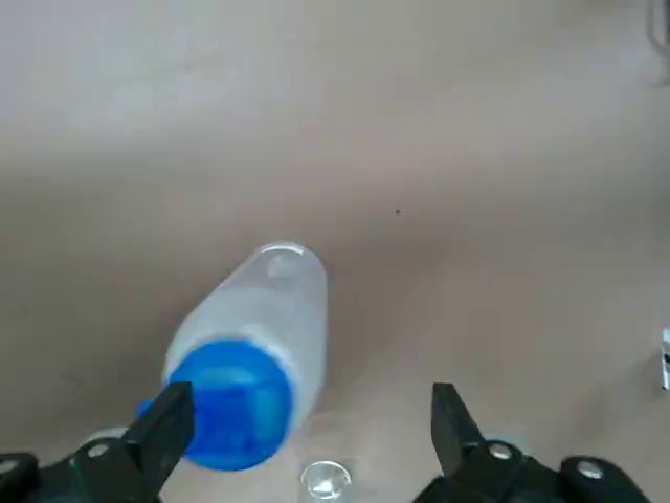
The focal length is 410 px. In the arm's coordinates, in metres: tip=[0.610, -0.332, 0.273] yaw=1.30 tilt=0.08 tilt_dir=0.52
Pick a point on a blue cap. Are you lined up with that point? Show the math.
Blue cap: at (243, 398)
Going straight down, the gripper lands at: (318, 259)
Offset right in the picture ≈ -0.032 m
Offset up in the picture ≈ -0.013 m
Picture right, in the arm's axes = (cos(yaw), sin(yaw)) = (cos(1.30), sin(1.30)) = (0.267, 0.964)
Picture up, in the arm's axes = (-sin(yaw), cos(yaw)) = (-0.964, 0.267)
Move = offset right · picture right + offset up · picture up = -0.032 · (0.267, 0.964) + (-0.013) · (-0.964, 0.267) = (0.004, -0.034) m
New position = tip + move = (0.610, -0.332) + (0.004, -0.034) = (0.614, -0.366) m
Distance to move = √(0.004² + (-0.034)²) = 0.034 m
Lined up (within 0.02 m)? 0.034 ≥ 0.02, so no
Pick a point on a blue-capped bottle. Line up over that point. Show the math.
Blue-capped bottle: at (249, 348)
Going straight down, the gripper lands at: (318, 259)
Offset right in the picture ≈ -0.032 m
Offset up in the picture ≈ 0.003 m
Picture right, in the arm's axes = (cos(yaw), sin(yaw)) = (cos(1.30), sin(1.30)) = (0.267, 0.964)
Picture up, in the arm's axes = (-sin(yaw), cos(yaw)) = (-0.964, 0.267)
Move = offset right · picture right + offset up · picture up = -0.032 · (0.267, 0.964) + 0.003 · (-0.964, 0.267) = (-0.011, -0.030) m
New position = tip + move = (0.610, -0.332) + (-0.011, -0.030) = (0.599, -0.362) m
Distance to move = √((-0.011)² + (-0.030)²) = 0.032 m
Lined up already (within 0.02 m)? 0.032 ≥ 0.02, so no
